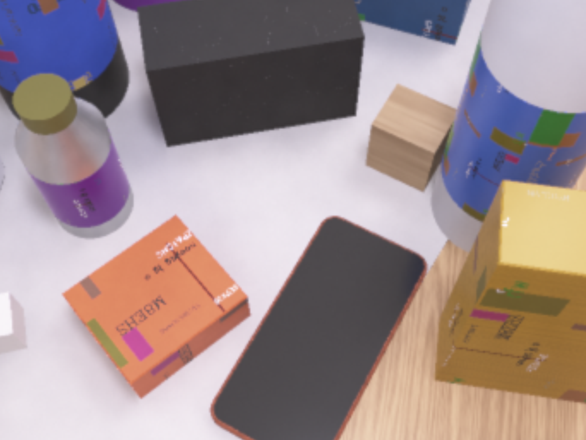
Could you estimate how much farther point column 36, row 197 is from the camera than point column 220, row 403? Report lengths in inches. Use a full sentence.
The depth offset of point column 36, row 197 relative to point column 220, row 403 is 2.9 in.
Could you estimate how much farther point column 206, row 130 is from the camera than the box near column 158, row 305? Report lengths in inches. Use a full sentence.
The depth offset of point column 206, row 130 relative to the box near column 158, row 305 is 3.2 in.
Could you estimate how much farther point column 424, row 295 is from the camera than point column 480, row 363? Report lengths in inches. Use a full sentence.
The depth offset of point column 424, row 295 relative to point column 480, row 363 is 2.5 in.
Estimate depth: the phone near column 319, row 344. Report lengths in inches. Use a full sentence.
Seen from the camera, the phone near column 319, row 344 lies at a depth of 17.4 in.
